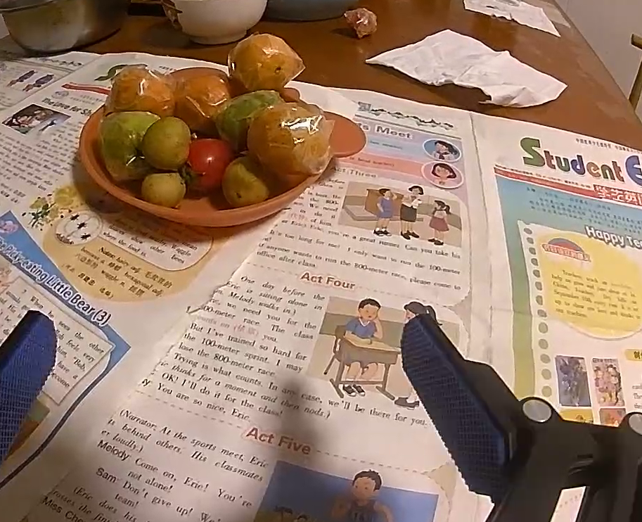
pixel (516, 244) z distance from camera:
22.8 centimetres
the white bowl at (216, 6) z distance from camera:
33.9 centimetres
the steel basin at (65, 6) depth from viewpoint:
32.5 centimetres
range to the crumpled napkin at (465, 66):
38.2 centimetres
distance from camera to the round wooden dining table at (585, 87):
40.8 centimetres
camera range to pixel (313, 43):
40.4 centimetres
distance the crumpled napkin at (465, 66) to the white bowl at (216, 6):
25.1 centimetres
